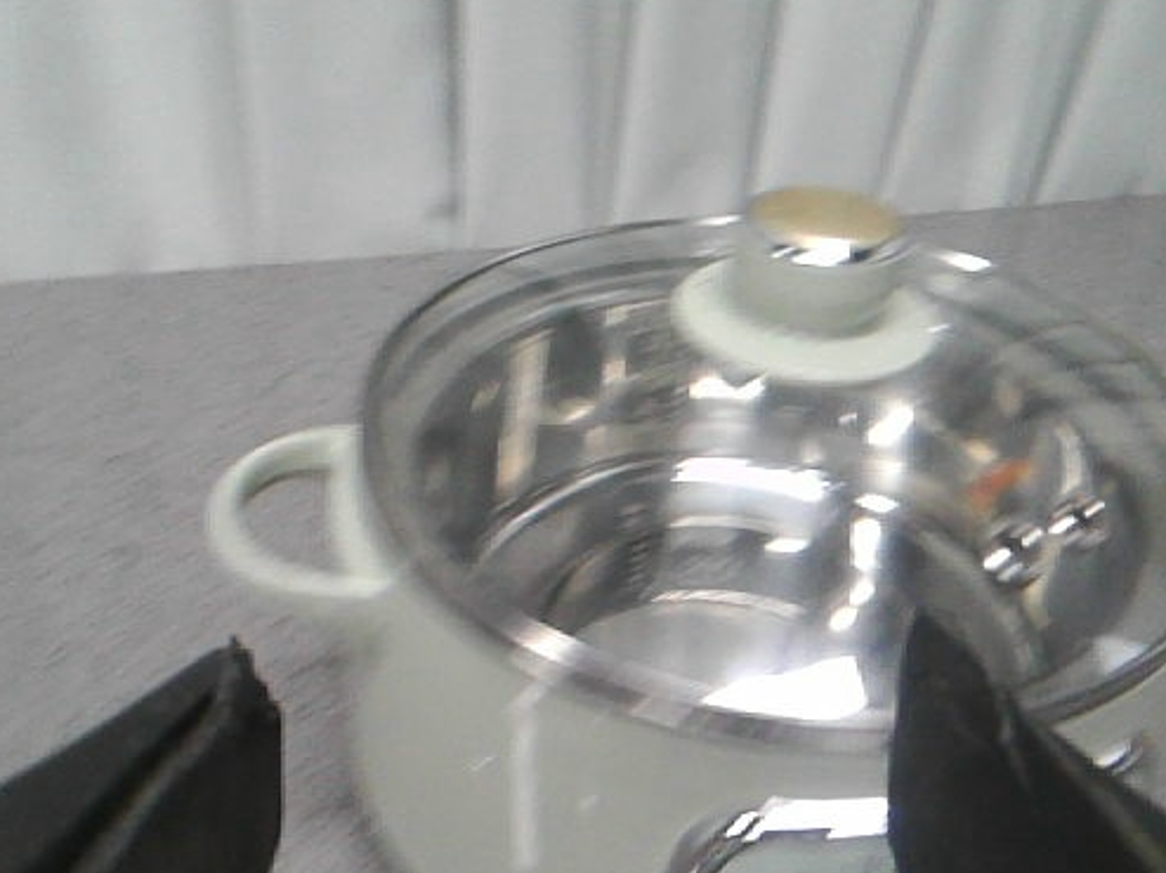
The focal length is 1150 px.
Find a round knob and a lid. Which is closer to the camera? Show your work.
Round knob: pixel (820, 253), depth ≈ 28.3 cm
Lid: pixel (690, 458), depth ≈ 43.3 cm
Compare the depths: 28.3 < 43.3
Closer to the camera: round knob
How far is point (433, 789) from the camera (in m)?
0.291
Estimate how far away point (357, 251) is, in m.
0.689
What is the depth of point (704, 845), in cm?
24.8
